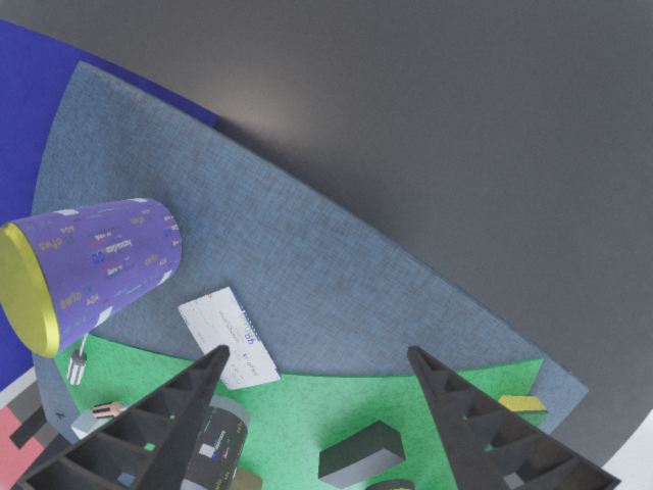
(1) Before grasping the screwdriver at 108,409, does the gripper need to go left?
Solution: yes
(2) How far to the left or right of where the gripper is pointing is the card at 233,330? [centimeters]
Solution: 6.5 cm left, roughly.
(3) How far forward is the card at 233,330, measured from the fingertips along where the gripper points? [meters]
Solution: Something like 0.077 m.
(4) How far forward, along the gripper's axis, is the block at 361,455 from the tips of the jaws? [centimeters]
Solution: Roughly 4.1 cm.
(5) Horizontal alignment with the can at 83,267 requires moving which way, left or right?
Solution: Left, I think.
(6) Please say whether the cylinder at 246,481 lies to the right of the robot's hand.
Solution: no
